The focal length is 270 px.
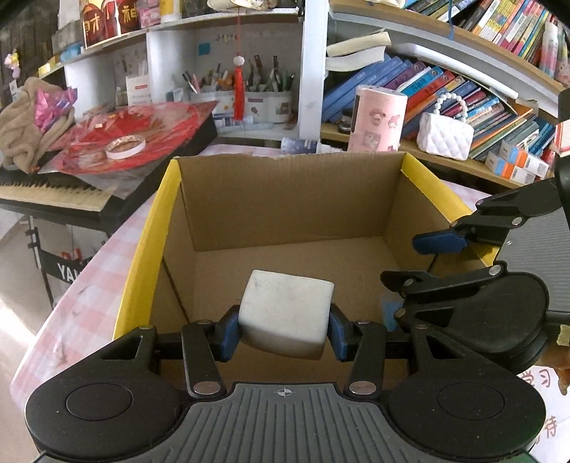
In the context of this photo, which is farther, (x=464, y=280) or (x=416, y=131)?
(x=416, y=131)

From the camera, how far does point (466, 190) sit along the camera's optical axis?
0.461 m

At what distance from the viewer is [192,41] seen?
23.84 inches

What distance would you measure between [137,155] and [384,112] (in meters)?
0.404

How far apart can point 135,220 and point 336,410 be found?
0.372 m

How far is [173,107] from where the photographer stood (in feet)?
1.712

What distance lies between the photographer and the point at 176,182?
0.214 metres

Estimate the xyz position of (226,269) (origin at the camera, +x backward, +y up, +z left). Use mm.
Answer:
(-279, -25, 64)

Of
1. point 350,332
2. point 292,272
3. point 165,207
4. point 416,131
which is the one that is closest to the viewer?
point 350,332

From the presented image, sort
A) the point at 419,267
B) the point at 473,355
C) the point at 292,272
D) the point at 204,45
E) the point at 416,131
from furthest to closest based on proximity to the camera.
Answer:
the point at 204,45
the point at 416,131
the point at 292,272
the point at 419,267
the point at 473,355

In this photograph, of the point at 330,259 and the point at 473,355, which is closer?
the point at 473,355

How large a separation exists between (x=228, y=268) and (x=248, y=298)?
14.8 centimetres

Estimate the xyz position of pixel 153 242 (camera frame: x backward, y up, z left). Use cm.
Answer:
(-14.9, 0.2, 8.2)

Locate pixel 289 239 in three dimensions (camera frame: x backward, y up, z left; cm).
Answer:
(-30.4, 0.7, -0.4)

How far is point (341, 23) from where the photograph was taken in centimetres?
50.3

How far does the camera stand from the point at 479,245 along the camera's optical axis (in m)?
0.161

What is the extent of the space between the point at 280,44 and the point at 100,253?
0.695m

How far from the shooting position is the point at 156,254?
152mm

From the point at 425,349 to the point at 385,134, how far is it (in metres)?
0.368

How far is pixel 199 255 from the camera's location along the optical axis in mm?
291

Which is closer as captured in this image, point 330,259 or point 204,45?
point 330,259

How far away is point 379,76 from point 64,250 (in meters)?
1.326

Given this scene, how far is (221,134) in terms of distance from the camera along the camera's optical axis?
0.589m
